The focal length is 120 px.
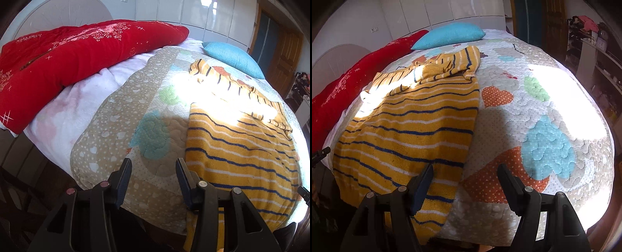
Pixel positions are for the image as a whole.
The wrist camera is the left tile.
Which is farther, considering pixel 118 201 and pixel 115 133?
pixel 115 133

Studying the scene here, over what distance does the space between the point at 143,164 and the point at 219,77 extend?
32.5cm

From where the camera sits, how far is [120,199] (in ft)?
0.231

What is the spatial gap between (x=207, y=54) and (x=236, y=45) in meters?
1.674

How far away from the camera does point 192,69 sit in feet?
1.064

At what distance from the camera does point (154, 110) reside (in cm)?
22.6

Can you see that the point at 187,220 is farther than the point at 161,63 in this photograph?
No

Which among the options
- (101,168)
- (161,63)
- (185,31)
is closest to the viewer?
(101,168)

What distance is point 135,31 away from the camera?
34.8 cm

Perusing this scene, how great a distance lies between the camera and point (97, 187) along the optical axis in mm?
68

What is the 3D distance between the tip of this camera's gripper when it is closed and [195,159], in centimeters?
5.6

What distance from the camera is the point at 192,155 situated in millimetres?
151

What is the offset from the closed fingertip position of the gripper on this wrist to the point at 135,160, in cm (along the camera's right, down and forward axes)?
(-2.5, 0.8, 2.8)

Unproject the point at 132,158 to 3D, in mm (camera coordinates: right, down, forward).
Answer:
(-30, 39, 160)

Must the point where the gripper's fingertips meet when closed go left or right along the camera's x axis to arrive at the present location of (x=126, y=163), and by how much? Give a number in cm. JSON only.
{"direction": "left", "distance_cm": 2.5}

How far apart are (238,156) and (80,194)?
0.710 ft

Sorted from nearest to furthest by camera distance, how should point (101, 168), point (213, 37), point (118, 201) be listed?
1. point (118, 201)
2. point (101, 168)
3. point (213, 37)

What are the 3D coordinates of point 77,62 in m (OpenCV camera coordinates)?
(-0.208, -0.183, 0.238)

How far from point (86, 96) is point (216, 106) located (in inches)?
12.62

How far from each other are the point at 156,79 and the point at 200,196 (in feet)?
1.006

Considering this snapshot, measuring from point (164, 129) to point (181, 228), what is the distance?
0.571 feet

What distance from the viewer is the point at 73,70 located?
0.799ft

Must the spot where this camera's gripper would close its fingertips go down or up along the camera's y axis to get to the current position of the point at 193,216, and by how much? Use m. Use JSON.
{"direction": "down", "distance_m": 0.071}

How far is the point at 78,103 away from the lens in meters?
0.230

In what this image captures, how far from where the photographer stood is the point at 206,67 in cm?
29.7

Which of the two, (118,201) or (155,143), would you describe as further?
(155,143)

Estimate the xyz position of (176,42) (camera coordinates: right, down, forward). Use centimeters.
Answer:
(15.9, -61.3, 66.5)
